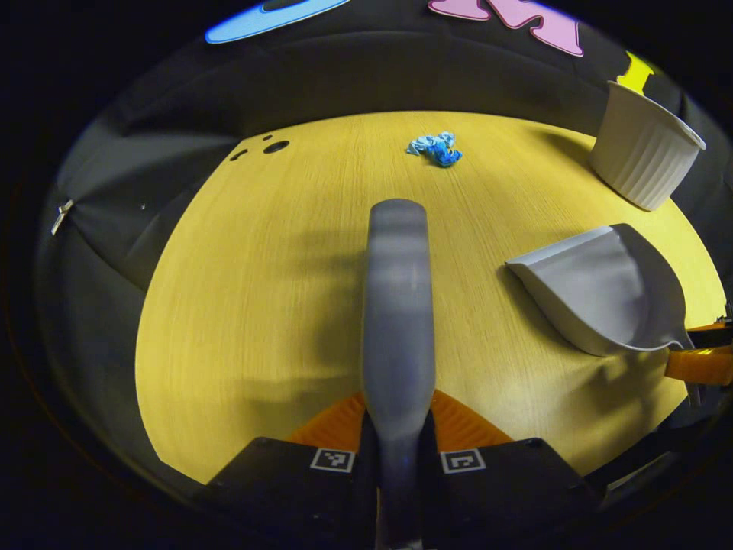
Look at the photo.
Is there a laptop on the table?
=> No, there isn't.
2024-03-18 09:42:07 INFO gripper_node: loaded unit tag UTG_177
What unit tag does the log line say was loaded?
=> The log line says unit tag UTG_177 was loaded.
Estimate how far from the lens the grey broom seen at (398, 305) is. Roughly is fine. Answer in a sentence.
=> It's about 115 millimeters away.
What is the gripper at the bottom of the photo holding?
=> It is holding a long grey object with a rounded end, which looks like a small broom or brush.
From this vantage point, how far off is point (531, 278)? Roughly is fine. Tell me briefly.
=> About 165 millimeters.
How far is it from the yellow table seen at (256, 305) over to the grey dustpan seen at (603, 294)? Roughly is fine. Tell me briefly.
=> About 315 millimeters apart.
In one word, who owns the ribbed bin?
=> Unknown
